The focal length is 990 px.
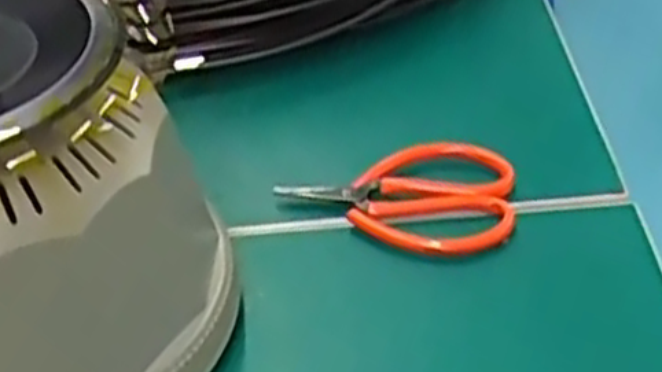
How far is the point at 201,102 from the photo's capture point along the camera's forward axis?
1.862ft

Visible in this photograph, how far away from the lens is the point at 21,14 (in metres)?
0.371

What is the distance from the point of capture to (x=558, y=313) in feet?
1.441

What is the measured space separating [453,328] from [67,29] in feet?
0.674

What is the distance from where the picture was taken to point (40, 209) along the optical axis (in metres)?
0.332

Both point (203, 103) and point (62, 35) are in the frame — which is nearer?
point (62, 35)

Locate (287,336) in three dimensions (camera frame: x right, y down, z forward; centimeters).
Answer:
(-1.9, 6.6, 43.3)

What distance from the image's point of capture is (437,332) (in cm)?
43.6

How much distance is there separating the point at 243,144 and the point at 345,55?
0.267 feet

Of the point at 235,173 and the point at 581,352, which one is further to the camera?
the point at 235,173

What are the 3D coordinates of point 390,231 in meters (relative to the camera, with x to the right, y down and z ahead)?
(0.028, 0.021, 0.465)

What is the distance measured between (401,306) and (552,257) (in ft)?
0.247

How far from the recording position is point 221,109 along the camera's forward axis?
57.3 cm

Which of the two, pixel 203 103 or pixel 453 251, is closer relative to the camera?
pixel 453 251

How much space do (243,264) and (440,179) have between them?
10.8 cm

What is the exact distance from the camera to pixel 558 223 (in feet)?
1.537

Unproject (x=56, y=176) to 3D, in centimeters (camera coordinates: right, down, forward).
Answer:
(-9.1, -0.3, 33.7)

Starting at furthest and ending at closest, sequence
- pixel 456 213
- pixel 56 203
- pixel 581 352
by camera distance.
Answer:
pixel 456 213, pixel 581 352, pixel 56 203

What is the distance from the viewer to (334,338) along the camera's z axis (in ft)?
1.420

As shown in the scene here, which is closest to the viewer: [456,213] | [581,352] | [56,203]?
[56,203]

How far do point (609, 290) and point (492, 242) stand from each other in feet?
0.191

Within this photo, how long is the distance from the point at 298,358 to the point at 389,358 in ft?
0.129

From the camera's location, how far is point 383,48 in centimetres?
58.9
